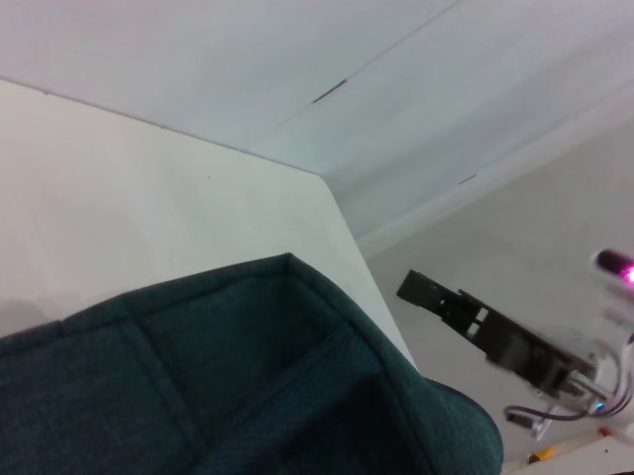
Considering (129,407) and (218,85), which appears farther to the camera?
(218,85)

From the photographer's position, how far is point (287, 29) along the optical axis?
1.589 ft

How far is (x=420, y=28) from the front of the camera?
566mm

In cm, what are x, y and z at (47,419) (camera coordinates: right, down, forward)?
(-13.0, 8.9, 30.2)

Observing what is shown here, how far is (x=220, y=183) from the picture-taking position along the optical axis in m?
0.605

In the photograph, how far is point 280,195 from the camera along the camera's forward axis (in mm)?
723

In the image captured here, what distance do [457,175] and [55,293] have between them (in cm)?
92.0

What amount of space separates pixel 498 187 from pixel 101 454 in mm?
1226

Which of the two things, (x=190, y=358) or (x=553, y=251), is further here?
(x=553, y=251)

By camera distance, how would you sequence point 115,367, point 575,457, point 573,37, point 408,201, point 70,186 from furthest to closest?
point 575,457
point 408,201
point 573,37
point 70,186
point 115,367

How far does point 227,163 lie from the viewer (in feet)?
2.106

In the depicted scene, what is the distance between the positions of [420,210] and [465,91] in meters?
0.561

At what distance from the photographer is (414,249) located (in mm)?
1472

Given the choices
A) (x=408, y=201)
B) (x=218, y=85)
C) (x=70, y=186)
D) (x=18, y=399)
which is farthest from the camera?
(x=408, y=201)

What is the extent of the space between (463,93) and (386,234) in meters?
0.639

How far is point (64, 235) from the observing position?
38.7cm

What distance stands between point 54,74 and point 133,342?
0.660 ft

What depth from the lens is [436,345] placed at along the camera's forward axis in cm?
145.3

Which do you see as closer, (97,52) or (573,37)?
(97,52)

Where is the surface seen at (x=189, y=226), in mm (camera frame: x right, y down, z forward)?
(-104, -12, 519)

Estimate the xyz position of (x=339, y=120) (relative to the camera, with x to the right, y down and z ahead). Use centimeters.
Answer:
(3.3, -14.0, 70.0)

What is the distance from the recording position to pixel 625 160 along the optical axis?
51.10 inches

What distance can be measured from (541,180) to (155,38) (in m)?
1.122
